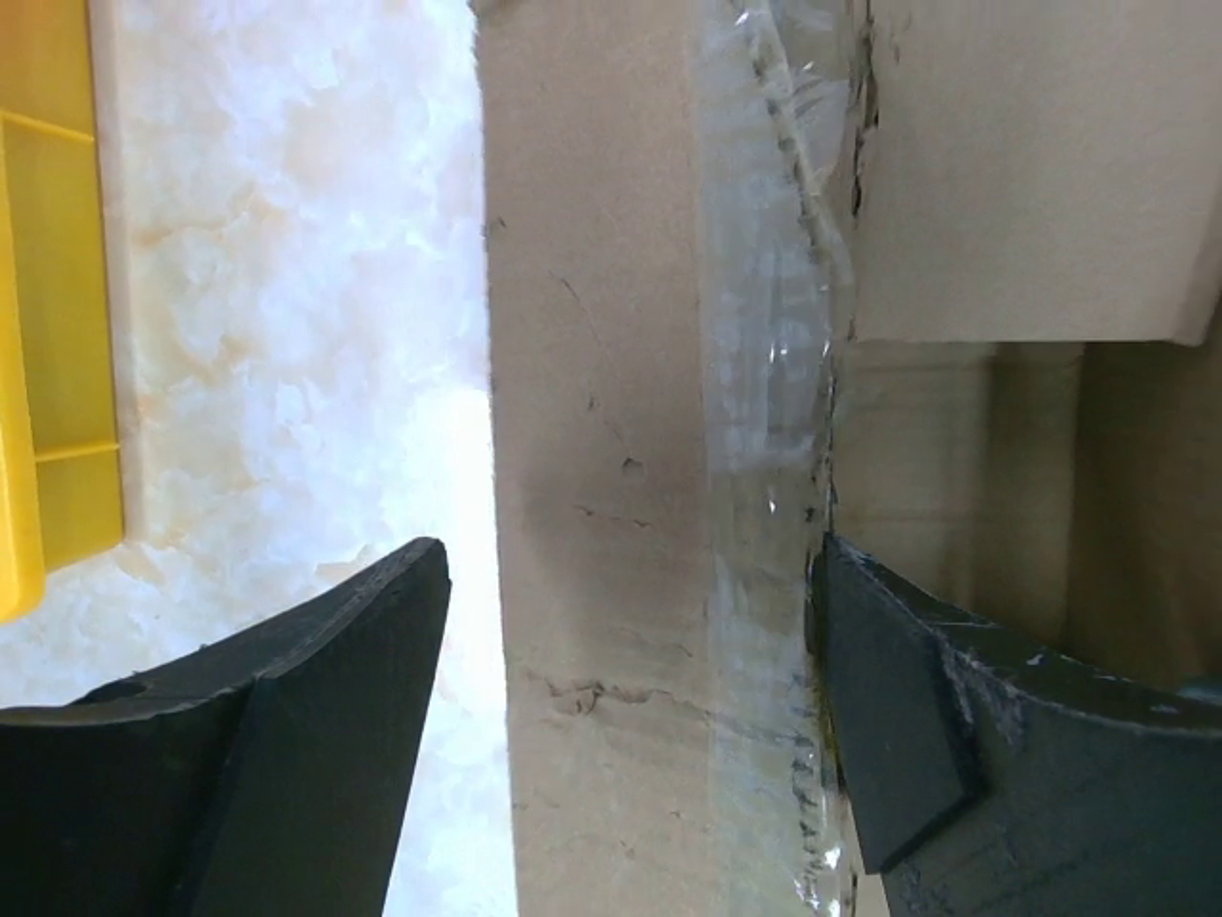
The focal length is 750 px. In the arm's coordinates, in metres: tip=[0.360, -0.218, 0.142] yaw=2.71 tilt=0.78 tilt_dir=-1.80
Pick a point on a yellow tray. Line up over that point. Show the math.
Yellow tray: at (62, 505)
Spot straight below the gripper: (697, 474)
Error right in the picture ≈ -0.255 m
Error up in the picture ≈ -0.015 m
Picture right, in the arm's axes = (cos(yaw), sin(yaw)) = (cos(2.71), sin(2.71)) = (-0.908, 0.418)
Picture up, in the arm's axes = (-sin(yaw), cos(yaw)) = (-0.418, -0.908)
Move = error right × picture right + error up × picture up = -0.255 × (-0.908, 0.418) + (-0.015) × (-0.418, -0.908) = (0.238, -0.093) m
New position = tip + move = (0.360, -0.218) + (0.238, -0.093) = (0.598, -0.311) m
Length of the move = √(0.238² + (-0.093)²) = 0.256 m
Already lined up (within 0.02 m)? 0.256 ≥ 0.02, so no
